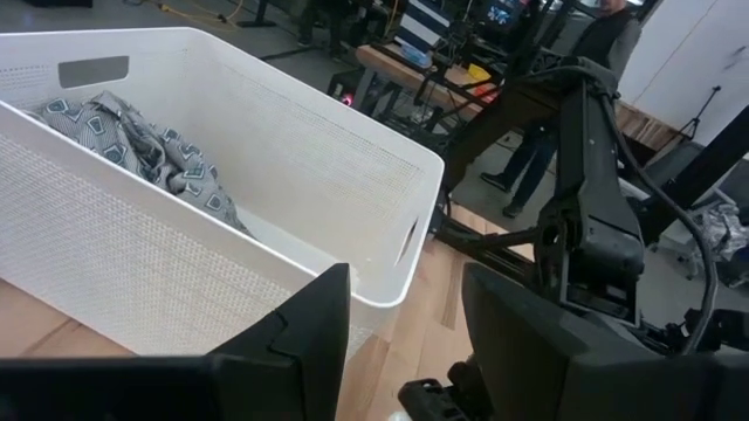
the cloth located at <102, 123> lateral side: left
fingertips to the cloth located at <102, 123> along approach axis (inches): 9.8
